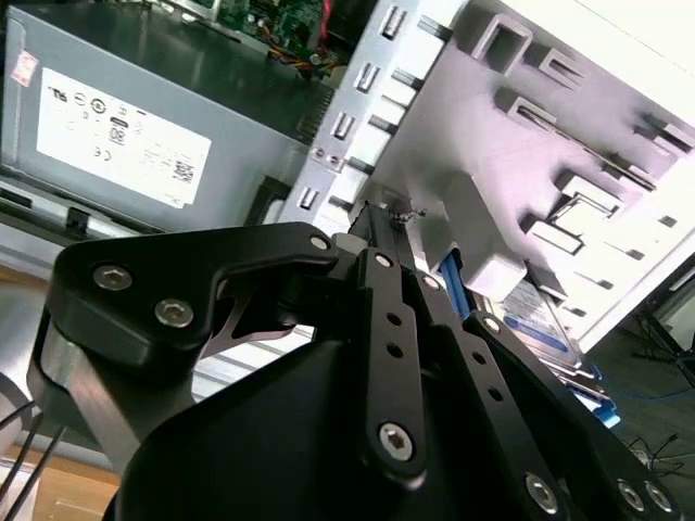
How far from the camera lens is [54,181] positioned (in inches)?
8.51

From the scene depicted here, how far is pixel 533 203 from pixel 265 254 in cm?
33.3

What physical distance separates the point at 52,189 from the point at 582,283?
44.3 centimetres

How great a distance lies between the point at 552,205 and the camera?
0.374 metres

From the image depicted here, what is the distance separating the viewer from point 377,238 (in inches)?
5.40

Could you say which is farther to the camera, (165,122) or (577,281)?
(577,281)

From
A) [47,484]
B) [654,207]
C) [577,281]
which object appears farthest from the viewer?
[47,484]

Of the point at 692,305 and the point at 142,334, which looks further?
the point at 692,305

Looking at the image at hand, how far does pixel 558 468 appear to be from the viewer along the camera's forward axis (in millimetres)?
91

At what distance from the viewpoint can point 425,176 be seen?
1.201 ft

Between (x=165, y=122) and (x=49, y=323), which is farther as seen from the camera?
(x=165, y=122)

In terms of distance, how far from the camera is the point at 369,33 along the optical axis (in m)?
0.163

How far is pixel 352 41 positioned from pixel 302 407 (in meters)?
0.159

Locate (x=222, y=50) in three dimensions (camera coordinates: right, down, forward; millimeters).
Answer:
(-78, -131, 269)

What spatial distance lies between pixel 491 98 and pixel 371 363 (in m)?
0.310

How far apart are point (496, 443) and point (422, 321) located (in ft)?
0.138

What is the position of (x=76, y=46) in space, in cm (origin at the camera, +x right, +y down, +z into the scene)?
(-11.6, -9.1, 18.3)

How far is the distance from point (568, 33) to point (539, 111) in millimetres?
59

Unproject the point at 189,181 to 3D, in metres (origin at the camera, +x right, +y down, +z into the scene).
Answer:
(-0.078, -0.038, 0.214)

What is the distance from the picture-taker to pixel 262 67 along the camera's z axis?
11.07 inches

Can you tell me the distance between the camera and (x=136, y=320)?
0.068 m

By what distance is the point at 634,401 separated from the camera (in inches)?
63.78

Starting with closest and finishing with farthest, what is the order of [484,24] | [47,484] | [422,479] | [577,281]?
[422,479], [484,24], [577,281], [47,484]
